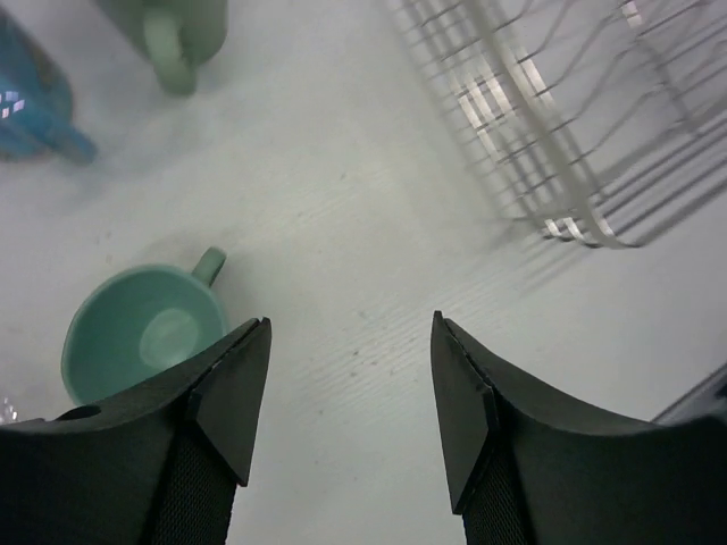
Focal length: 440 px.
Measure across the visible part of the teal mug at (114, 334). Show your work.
Actual span ≈ 8.7 cm
Edges: (61, 359), (210, 290)
Span in pixels = √((210 - 61)² + (359 - 290)²) = 164 px
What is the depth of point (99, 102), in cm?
30.4
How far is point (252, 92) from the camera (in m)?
0.326
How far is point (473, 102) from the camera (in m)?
0.362
